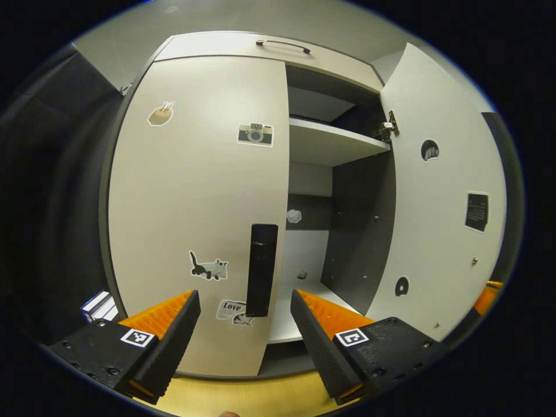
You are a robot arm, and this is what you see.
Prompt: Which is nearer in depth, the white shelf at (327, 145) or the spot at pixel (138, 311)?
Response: the spot at pixel (138, 311)

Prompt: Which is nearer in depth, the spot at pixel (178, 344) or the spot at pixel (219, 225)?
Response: the spot at pixel (178, 344)

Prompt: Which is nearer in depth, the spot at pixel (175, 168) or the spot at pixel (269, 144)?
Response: the spot at pixel (175, 168)

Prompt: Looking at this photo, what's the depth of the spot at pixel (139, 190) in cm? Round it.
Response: 19cm

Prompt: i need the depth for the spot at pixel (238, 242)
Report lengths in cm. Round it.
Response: 23cm

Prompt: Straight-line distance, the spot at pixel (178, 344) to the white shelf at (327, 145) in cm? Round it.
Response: 42cm

